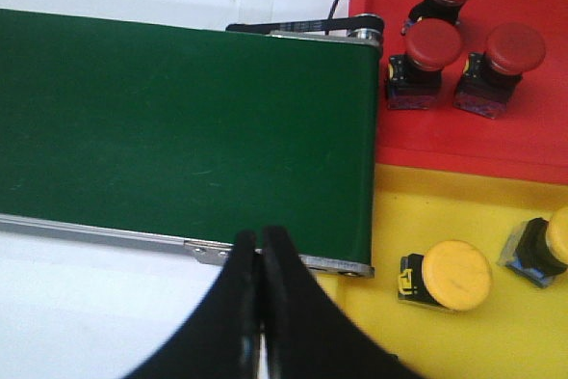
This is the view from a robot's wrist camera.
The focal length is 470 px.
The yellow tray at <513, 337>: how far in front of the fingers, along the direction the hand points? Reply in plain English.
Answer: Approx. 15.4 cm.
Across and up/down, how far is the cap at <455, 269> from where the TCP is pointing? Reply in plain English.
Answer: 10.6 cm to the right and 9.0 cm down should do it.
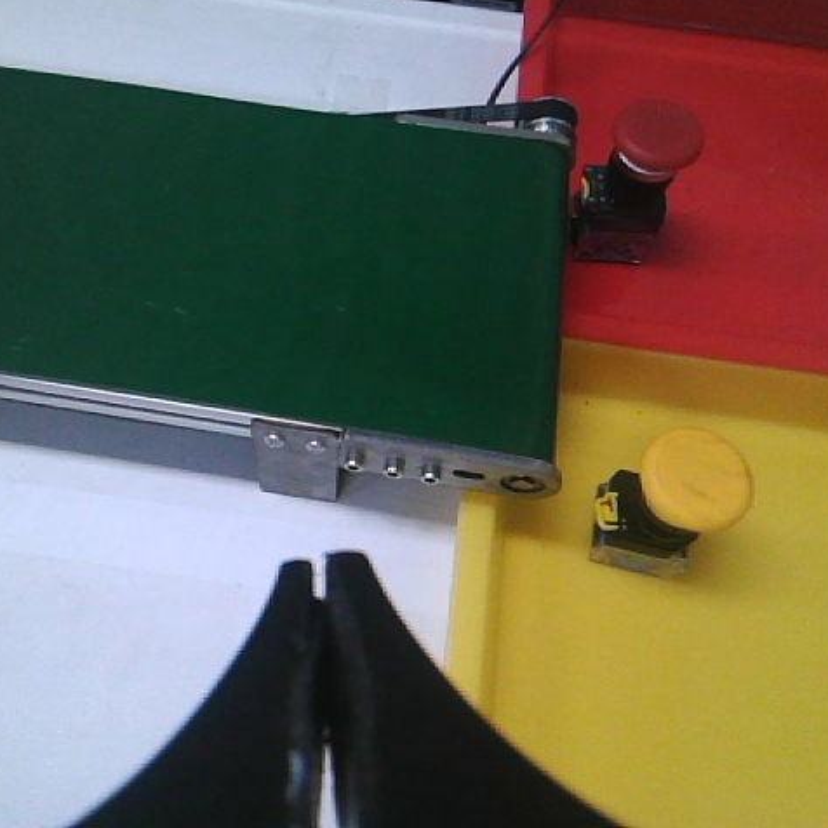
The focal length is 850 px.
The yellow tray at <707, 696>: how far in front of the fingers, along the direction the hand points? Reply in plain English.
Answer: Approx. 17.5 cm.
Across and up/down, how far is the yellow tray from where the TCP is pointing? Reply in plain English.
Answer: 14.7 cm to the right and 15.7 cm down should do it.
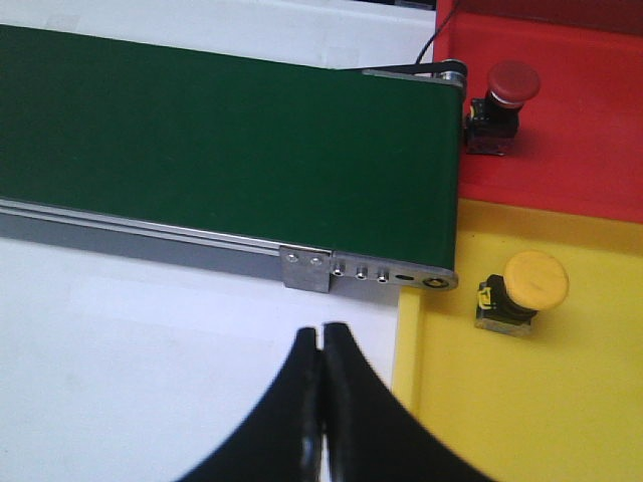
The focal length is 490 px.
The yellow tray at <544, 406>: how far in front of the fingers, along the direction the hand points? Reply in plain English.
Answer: Approx. 17.5 cm.
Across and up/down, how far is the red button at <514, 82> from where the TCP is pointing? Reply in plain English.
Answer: 13.8 cm to the right and 4.4 cm up should do it.
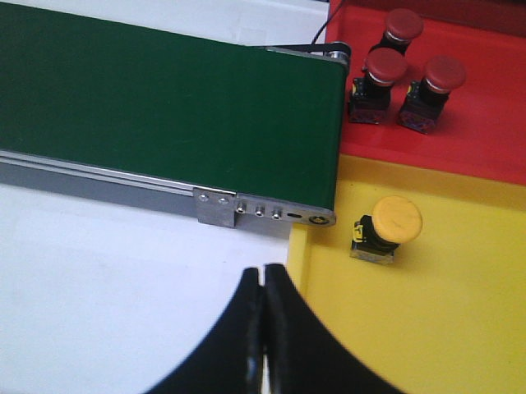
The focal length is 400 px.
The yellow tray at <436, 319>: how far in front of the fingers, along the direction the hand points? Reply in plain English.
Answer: Approx. 18.7 cm.
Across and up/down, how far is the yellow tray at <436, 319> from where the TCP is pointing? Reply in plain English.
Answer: 14.4 cm to the right and 15.5 cm down should do it.
